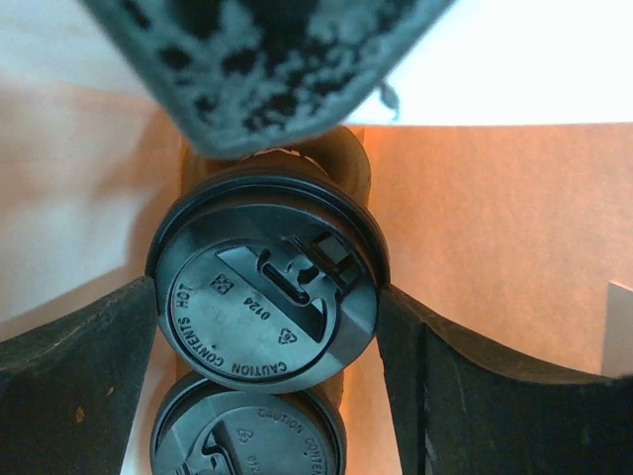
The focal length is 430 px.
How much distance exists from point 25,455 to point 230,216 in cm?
8.4

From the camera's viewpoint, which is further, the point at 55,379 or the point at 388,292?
the point at 388,292

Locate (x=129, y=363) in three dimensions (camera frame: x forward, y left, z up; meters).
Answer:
(0.116, 0.053, -0.036)

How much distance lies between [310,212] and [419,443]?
7.2 centimetres

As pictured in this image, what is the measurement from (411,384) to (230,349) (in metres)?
0.066

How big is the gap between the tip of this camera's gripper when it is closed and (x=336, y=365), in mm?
37

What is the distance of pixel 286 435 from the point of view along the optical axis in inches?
6.26

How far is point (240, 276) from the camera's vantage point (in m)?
0.142

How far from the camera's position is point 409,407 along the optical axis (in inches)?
4.19

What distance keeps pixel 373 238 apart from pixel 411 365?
2.10 inches

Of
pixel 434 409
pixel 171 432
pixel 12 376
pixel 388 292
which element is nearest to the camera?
pixel 12 376

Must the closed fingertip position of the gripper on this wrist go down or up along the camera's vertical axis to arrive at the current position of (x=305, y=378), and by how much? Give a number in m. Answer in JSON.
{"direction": "down", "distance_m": 0.031}

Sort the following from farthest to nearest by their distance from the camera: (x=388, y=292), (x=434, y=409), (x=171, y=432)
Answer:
(x=171, y=432), (x=388, y=292), (x=434, y=409)

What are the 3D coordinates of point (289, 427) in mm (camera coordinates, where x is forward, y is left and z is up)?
(157, 10, -71)

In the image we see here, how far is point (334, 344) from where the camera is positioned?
0.473ft

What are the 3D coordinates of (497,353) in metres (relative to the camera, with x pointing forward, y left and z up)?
(0.084, -0.034, -0.022)

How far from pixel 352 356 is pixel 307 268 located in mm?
34

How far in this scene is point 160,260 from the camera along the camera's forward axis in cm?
14.2

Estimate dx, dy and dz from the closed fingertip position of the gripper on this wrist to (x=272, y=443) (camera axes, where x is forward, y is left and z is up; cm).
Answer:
(1.2, -0.1, -6.1)

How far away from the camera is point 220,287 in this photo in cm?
14.2

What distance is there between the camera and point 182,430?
15.9 cm

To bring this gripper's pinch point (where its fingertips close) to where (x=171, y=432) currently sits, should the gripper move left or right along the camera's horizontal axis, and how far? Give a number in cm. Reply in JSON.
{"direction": "left", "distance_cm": 3.7}

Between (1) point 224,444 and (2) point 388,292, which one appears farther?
(1) point 224,444

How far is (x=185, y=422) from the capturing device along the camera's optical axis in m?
0.159

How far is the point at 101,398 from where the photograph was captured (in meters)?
0.099

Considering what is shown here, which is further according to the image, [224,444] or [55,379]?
[224,444]

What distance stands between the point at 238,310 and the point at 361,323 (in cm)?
4.1
